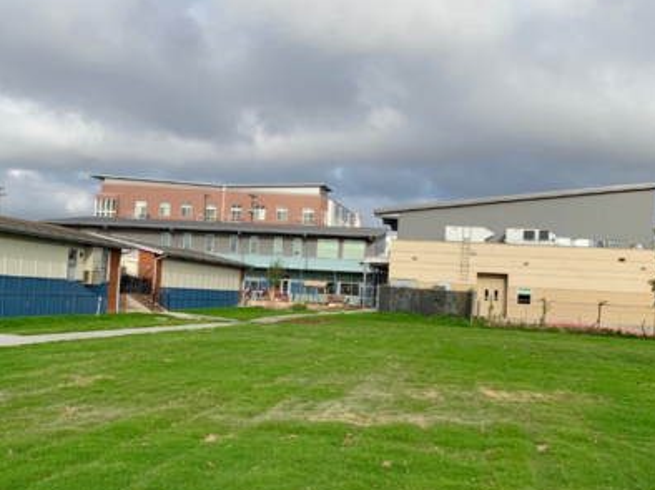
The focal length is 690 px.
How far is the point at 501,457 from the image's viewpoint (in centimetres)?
764

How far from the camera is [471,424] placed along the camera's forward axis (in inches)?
374

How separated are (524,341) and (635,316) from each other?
2465 centimetres

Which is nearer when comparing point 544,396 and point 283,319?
point 544,396

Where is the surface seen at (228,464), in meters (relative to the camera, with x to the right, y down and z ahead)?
(-0.99, 2.22, 6.89)

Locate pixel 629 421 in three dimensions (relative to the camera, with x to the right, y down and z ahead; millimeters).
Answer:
(4587, 2688, 10300)

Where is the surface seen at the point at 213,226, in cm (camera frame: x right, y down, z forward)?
(-1238, -191, 7512)

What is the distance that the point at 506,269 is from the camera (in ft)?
174

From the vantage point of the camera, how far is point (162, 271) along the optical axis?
43908 mm

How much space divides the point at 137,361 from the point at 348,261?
58427 millimetres

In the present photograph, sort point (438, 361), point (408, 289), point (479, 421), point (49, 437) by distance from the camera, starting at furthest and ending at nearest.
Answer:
point (408, 289) > point (438, 361) > point (479, 421) > point (49, 437)

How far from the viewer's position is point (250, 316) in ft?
134

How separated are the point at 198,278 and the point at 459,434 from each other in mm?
42359

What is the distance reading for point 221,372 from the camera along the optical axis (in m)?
13.6

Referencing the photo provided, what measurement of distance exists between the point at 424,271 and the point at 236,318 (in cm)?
2022

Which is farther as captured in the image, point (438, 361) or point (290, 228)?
point (290, 228)

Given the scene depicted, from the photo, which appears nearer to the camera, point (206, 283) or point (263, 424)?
point (263, 424)

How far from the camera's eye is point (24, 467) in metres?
6.44

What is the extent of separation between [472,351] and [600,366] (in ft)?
14.1

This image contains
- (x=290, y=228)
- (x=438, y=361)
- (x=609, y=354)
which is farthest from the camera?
(x=290, y=228)

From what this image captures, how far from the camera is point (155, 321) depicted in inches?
1231

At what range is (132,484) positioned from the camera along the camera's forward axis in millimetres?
6093

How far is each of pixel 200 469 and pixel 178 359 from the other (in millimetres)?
9193
